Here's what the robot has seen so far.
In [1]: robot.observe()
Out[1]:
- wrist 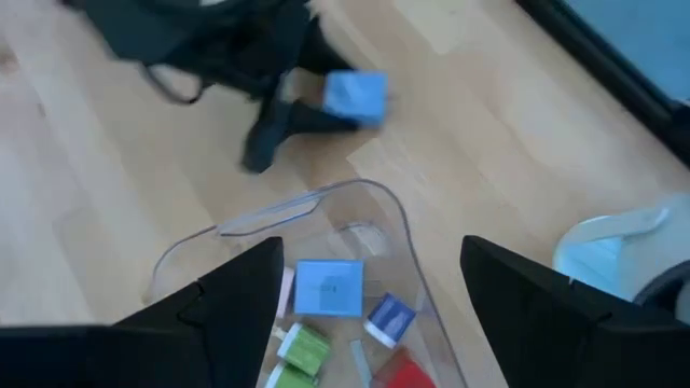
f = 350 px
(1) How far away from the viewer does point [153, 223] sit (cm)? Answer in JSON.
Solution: {"estimate_cm": 34.2}
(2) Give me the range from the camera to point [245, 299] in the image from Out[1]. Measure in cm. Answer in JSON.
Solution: {"estimate_cm": 7.6}
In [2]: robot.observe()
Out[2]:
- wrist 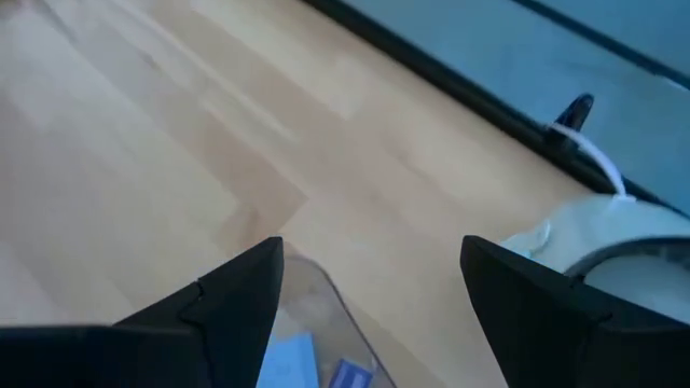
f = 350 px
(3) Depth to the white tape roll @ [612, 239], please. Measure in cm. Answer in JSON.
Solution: {"estimate_cm": 17.9}
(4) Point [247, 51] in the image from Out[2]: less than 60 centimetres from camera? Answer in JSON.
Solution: {"estimate": true}
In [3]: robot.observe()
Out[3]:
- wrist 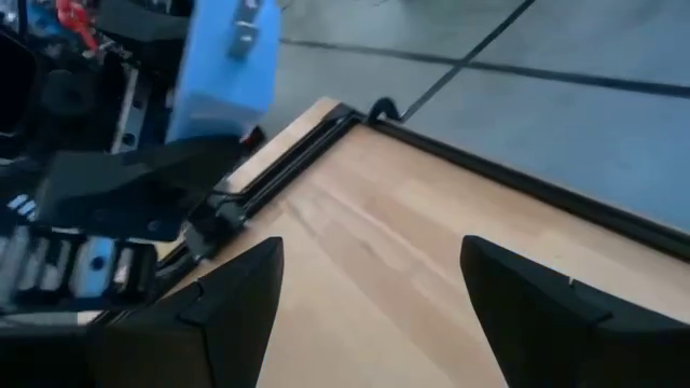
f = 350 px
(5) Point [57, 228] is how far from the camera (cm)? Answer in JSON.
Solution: {"estimate_cm": 14.0}
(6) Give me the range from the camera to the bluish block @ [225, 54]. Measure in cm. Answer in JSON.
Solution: {"estimate_cm": 11.3}
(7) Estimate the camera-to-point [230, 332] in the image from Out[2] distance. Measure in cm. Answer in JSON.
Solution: {"estimate_cm": 6.9}
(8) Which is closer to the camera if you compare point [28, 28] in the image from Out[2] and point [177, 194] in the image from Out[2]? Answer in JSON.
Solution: {"estimate": "point [177, 194] in the image from Out[2]"}
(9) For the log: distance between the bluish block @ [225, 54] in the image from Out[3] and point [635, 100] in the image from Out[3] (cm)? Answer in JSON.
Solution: {"estimate_cm": 192.7}
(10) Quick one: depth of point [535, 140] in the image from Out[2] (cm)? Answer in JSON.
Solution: {"estimate_cm": 36.1}
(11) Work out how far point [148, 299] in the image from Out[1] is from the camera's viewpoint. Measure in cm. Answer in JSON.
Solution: {"estimate_cm": 32.6}
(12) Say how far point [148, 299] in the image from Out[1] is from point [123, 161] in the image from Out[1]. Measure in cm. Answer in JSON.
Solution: {"estimate_cm": 14.4}
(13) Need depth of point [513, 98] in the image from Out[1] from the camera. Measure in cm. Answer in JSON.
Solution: {"estimate_cm": 33.8}
